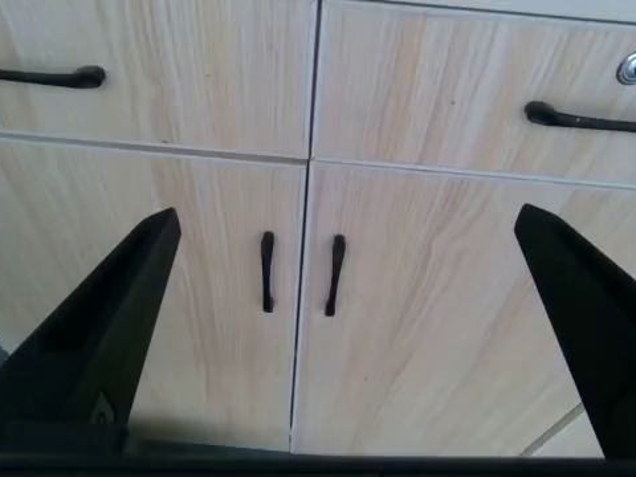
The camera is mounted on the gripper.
The Euclidean distance from the surface at (346, 117) to the surface at (203, 166) measures 5.4 inches.
The surface at (163, 153) sits 15.3 inches from the camera.
The distance from the camera to the surface at (591, 370) comes out to 3.5 inches.
The distance from the camera to the surface at (334, 228) is 18.1 inches.
Looking at the surface at (346, 117) and the surface at (304, 411), what sits nearer the lens is the surface at (346, 117).
